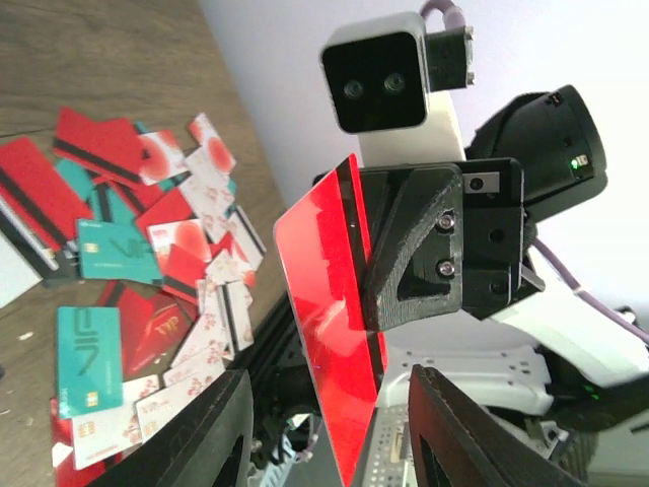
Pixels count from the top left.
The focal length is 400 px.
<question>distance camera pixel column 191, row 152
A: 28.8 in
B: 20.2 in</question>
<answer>B: 20.2 in</answer>
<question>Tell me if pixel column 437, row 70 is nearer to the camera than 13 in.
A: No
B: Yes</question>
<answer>B: Yes</answer>
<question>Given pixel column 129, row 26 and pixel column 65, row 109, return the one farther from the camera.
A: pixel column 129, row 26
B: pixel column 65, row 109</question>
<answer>A: pixel column 129, row 26</answer>
